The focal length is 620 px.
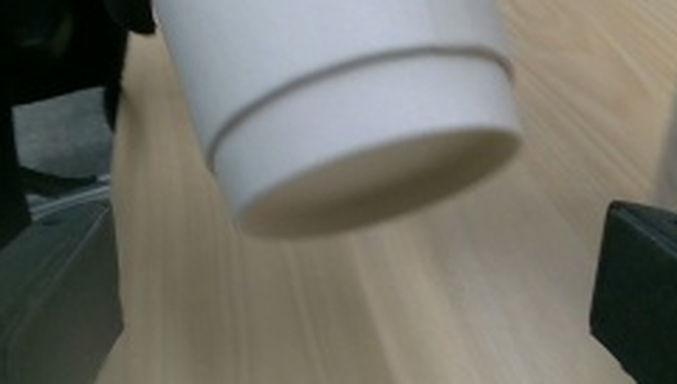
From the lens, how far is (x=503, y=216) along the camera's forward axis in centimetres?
24.5

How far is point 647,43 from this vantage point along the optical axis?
313mm

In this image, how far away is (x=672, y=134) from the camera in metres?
0.178

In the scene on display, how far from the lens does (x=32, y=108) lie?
1.708 meters

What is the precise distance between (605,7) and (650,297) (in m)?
0.300

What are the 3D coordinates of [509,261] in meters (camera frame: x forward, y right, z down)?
(0.228, 0.062, 0.025)

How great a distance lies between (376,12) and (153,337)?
17.0 centimetres

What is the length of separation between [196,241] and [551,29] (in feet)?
0.721

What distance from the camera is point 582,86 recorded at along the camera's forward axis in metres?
0.297

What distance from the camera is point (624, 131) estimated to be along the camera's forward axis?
0.269 m

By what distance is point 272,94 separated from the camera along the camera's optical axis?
0.105 meters

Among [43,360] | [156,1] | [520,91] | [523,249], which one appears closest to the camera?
[43,360]

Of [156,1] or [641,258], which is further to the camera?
[156,1]

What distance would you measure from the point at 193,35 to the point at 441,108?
4.8 cm

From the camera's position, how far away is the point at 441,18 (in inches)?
4.21

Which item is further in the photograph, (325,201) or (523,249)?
(523,249)

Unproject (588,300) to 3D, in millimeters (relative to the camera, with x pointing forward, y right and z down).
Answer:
(211, 83, 36)

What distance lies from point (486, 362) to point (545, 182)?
8.8cm

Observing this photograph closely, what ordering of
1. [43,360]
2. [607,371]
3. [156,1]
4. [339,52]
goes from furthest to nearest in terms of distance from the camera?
[607,371], [156,1], [339,52], [43,360]

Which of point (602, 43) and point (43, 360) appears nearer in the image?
point (43, 360)

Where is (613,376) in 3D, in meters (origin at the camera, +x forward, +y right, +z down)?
(0.190, 0.083, 0.056)

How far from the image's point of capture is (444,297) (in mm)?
221

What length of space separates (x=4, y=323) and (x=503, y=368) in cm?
16.6
